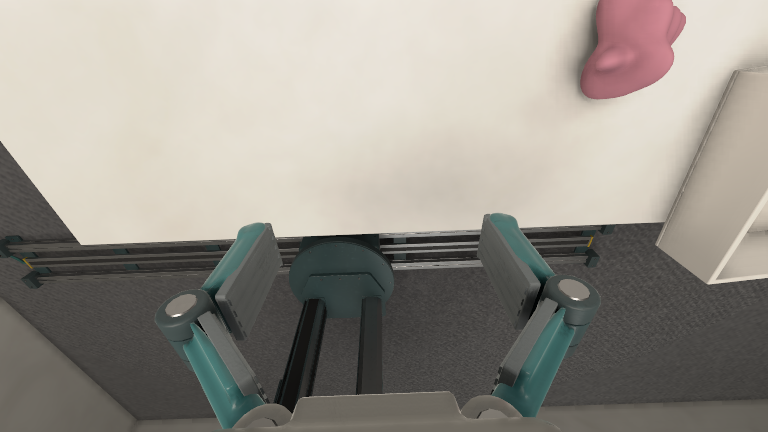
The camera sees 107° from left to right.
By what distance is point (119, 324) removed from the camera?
166.2 centimetres

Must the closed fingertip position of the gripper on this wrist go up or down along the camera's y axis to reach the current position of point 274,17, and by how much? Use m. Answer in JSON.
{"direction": "up", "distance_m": 0.218}

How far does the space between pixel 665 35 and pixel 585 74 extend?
2.73 inches

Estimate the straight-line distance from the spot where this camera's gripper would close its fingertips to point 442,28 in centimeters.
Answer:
27.7

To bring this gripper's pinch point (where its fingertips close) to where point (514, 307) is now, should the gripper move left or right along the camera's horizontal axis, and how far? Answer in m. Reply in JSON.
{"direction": "right", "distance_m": 0.050}

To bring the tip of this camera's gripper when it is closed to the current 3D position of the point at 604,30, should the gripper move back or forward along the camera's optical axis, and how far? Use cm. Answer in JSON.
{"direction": "forward", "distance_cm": 14.6}

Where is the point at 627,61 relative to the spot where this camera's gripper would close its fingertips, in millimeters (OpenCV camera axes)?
(229, -154, 128)

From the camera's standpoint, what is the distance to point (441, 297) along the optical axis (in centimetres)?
157.8

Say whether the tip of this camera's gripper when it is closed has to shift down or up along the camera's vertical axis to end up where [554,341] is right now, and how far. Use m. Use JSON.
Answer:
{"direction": "down", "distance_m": 0.025}

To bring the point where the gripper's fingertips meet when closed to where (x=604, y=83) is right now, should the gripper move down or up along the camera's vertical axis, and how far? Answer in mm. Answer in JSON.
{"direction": "up", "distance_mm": 149}

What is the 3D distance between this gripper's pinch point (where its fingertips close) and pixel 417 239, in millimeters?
1237

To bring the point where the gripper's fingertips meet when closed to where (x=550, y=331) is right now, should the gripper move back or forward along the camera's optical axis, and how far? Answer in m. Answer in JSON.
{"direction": "back", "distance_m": 0.058}

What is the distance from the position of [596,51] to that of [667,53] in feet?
0.206

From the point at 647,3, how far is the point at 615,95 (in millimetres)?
78

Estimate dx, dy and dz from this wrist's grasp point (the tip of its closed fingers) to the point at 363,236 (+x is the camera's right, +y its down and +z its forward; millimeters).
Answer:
(-83, 75, 1045)

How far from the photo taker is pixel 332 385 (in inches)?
81.19

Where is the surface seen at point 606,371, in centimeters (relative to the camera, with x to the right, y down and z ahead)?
(157.9, 110.4, 201.3)

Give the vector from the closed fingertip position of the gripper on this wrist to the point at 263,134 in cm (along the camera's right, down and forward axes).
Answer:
(-15.1, -11.4, 22.5)

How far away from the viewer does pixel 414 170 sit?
0.390 meters

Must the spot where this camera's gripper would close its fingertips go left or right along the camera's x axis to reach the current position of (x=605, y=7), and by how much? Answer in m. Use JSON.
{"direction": "right", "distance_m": 0.218}
